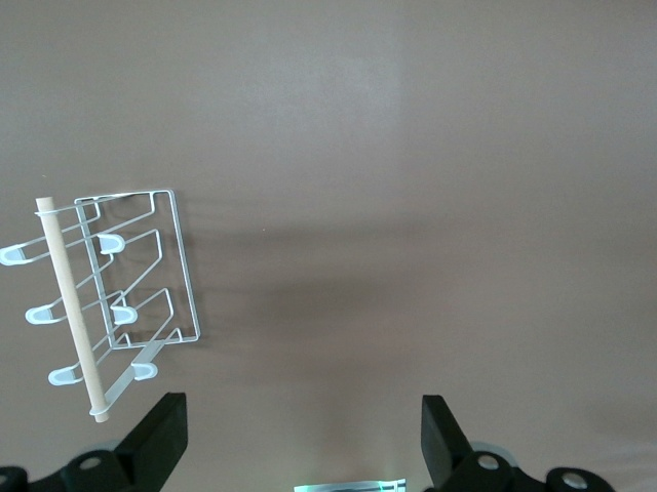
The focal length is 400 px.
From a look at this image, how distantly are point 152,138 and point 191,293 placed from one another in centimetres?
22.4

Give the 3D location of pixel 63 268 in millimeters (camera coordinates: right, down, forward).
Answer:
(-263, 17, 387)

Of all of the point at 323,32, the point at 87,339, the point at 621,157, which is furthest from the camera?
the point at 621,157

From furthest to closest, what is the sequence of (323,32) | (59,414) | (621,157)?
(59,414) → (621,157) → (323,32)

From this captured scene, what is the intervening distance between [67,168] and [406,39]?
48.6 cm

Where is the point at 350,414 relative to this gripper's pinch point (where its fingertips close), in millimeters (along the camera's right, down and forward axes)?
(42, 210, 492)

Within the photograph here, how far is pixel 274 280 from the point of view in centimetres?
59.1

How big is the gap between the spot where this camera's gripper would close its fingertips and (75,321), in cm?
34.5

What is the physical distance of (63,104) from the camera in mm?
517

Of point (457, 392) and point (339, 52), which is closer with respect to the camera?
point (339, 52)

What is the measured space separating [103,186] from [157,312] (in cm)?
19.6

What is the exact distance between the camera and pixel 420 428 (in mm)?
670

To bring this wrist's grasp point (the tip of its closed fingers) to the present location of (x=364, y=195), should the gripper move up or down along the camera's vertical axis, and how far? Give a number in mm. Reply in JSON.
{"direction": "up", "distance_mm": 140}

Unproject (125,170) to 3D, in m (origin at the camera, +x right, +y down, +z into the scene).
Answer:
(-0.282, -0.109, 0.541)

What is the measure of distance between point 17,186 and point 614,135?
83.2 cm

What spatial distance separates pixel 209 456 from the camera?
2.189ft

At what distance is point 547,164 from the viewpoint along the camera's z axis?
0.563m

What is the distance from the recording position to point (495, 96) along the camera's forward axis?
536 millimetres

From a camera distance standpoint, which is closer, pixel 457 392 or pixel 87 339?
pixel 87 339

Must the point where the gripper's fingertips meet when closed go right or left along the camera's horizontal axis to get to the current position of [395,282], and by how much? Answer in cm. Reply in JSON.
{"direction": "right", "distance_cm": 10.7}

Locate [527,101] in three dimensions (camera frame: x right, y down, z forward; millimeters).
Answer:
(267, -203, 540)

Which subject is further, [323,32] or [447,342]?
[447,342]

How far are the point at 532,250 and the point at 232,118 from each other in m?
0.473

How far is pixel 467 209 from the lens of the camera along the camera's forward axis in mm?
575

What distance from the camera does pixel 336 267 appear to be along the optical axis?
589 millimetres

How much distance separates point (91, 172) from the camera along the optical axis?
540 millimetres

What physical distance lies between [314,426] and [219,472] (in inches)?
7.32
